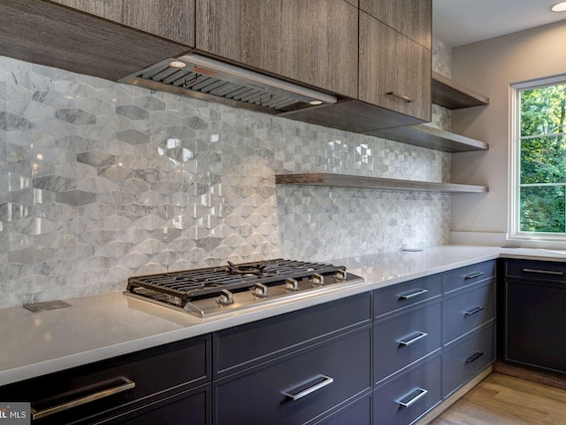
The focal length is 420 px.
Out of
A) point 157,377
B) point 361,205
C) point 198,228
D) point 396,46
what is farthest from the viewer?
point 361,205

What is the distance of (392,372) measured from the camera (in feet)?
6.40

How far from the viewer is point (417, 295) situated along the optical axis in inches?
82.0

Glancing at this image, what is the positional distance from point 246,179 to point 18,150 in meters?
0.99

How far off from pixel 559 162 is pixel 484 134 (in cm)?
61

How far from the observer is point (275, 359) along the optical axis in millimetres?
1390

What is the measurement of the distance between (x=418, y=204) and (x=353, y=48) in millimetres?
1751

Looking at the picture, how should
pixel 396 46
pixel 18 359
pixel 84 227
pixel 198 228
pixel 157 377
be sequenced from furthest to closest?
pixel 396 46 > pixel 198 228 > pixel 84 227 > pixel 157 377 > pixel 18 359

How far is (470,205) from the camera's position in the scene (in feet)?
12.2

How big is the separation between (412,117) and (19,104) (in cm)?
188

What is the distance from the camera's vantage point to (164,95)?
1748 millimetres

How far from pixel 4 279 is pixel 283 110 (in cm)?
142

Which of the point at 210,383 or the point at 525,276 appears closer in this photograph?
the point at 210,383

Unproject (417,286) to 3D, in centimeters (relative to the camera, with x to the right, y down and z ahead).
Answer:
(67, 37, 212)

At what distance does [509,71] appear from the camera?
350 centimetres

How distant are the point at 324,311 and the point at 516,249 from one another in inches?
89.4

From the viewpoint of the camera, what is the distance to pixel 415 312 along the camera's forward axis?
210cm

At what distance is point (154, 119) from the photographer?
5.65ft

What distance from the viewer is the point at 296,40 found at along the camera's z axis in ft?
5.50

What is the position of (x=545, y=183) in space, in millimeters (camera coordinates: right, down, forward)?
(2111, -232, 3399)

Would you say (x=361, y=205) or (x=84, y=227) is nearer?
(x=84, y=227)

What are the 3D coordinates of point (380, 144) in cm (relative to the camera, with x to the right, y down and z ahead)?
(69, -48, 297)

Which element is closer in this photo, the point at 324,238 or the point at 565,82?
the point at 324,238
